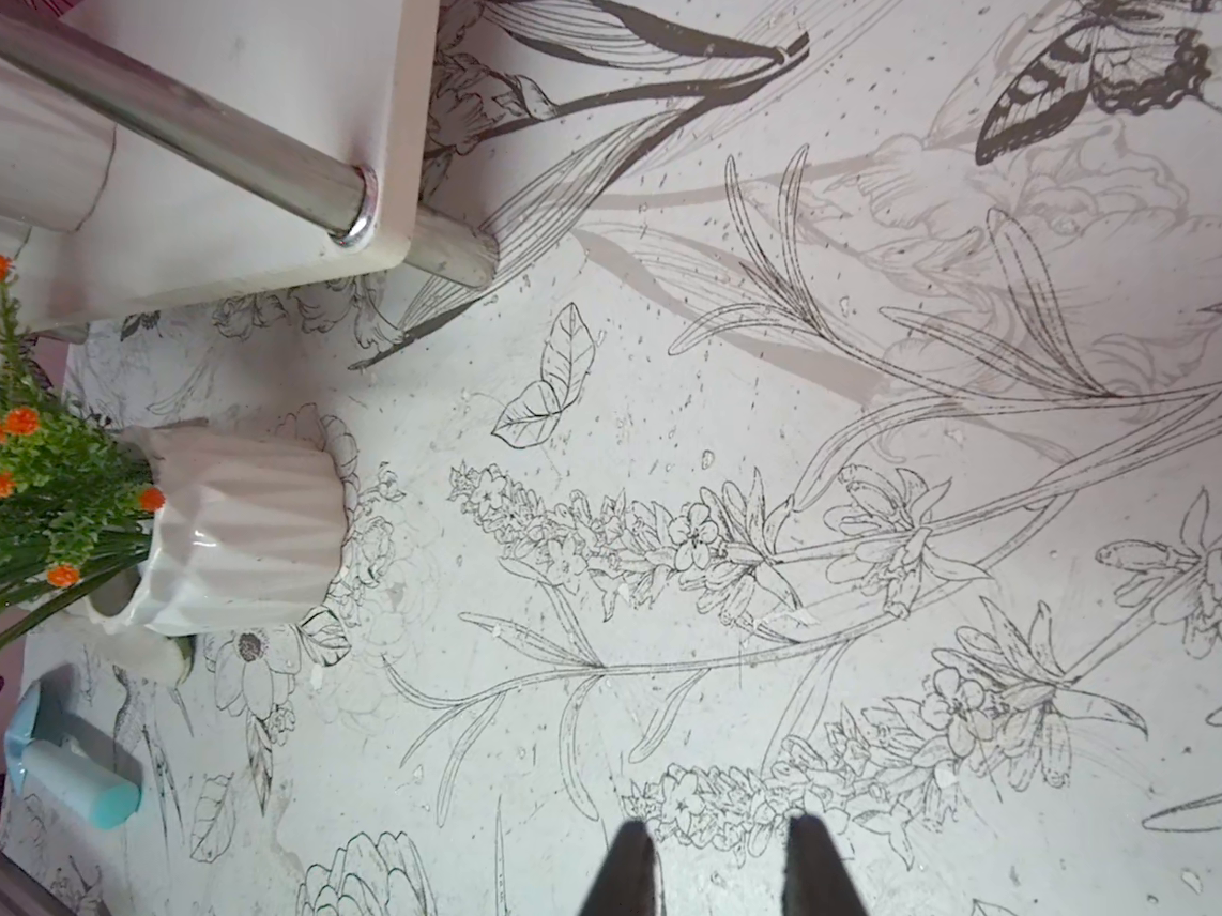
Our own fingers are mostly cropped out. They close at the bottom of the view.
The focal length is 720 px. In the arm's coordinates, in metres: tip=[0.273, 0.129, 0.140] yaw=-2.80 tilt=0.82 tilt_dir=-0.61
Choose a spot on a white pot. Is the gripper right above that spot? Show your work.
White pot: pixel (251, 524)
Going straight down, the gripper lands at: (960, 719)
Error right in the picture ≈ -0.299 m
Error up in the picture ≈ 0.057 m
Picture right, in the arm's axes = (cos(yaw), sin(yaw)) = (cos(-2.80), sin(-2.80)) = (-0.942, -0.335)
Picture up, in the arm's axes = (-sin(yaw), cos(yaw)) = (0.335, -0.942)
Move = error right · picture right + error up · picture up = -0.299 · (-0.942, -0.335) + 0.057 · (0.335, -0.942) = (0.301, 0.046) m
Target = tip + move = (0.273, 0.129) + (0.301, 0.046) = (0.574, 0.175) m
Distance to move = √(0.301² + 0.046²) = 0.304 m
Lined up (within 0.02 m)? 0.304 ≥ 0.02, so no
